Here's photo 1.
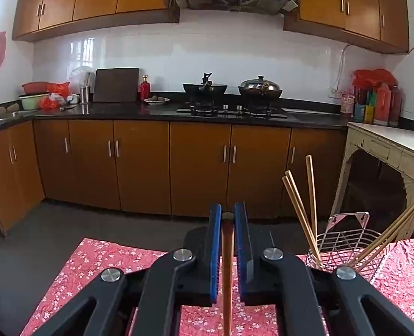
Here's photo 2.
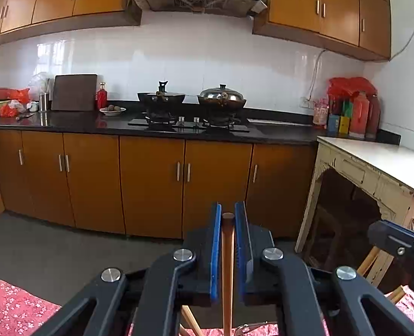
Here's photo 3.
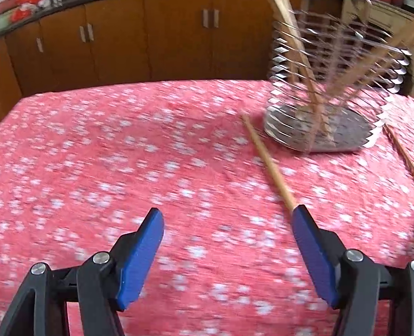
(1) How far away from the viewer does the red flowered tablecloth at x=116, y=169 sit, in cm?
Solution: 22 cm.
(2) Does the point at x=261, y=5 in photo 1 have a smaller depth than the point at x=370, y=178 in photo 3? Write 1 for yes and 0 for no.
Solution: 0
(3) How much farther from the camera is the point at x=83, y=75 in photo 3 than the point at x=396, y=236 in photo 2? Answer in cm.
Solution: 121 cm.
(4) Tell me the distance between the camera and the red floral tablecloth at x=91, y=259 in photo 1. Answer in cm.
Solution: 42 cm.
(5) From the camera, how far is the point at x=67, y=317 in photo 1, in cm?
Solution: 5 cm.
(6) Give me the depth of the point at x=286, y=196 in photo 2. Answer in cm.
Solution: 142 cm.
